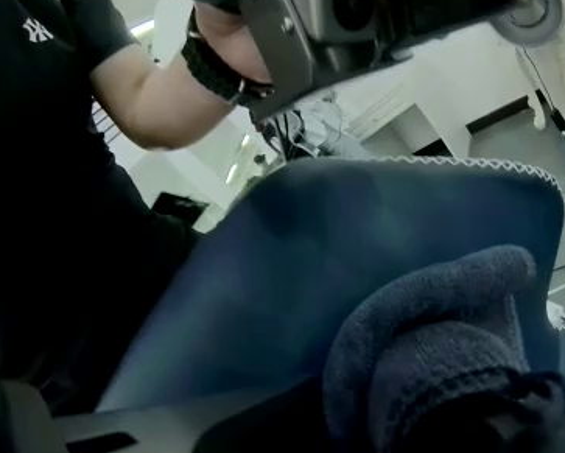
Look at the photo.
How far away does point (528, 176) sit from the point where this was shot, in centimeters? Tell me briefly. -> I'd estimate 11.9 cm.
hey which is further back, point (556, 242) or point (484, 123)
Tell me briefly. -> Point (484, 123), by depth.
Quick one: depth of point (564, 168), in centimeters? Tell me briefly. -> Roughly 58.1 cm from the viewpoint.
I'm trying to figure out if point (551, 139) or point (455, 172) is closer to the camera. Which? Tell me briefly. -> Point (455, 172) is in front.
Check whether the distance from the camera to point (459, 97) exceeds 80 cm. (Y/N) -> Y
